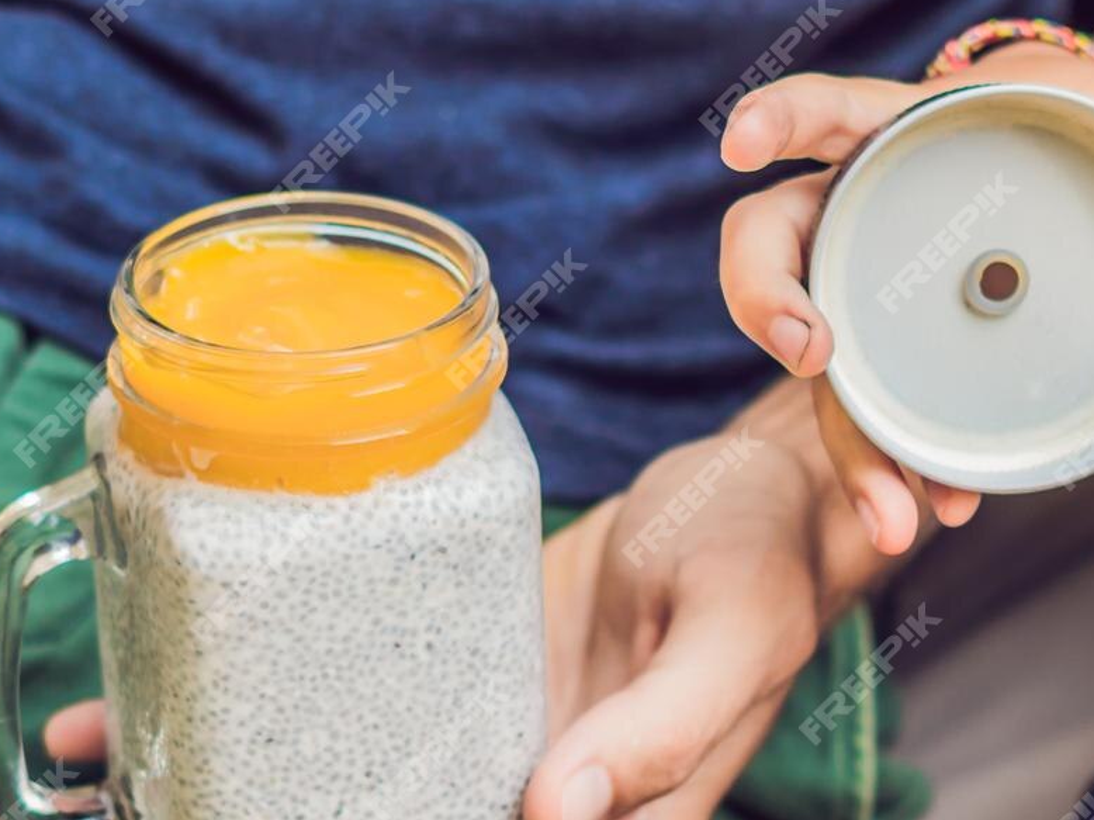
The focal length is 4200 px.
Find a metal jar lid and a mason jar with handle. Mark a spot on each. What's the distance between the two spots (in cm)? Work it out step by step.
Metal jar lid: at (1010, 289), depth ≈ 76.2 cm
Mason jar with handle: at (290, 592), depth ≈ 72.2 cm
Gap in the image plane ≈ 13.6 cm
Depth gap = 76.2 − 72.2 = 4.0 cm
Total distance = √(gap in the image plane² + depth gap²) = √(13.6² + 4.0²) = 14.2 cm
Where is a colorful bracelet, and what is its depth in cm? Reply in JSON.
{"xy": [1010, 35], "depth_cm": 84.0}
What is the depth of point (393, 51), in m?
0.881
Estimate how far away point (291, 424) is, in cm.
70.9
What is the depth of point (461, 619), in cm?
74.2
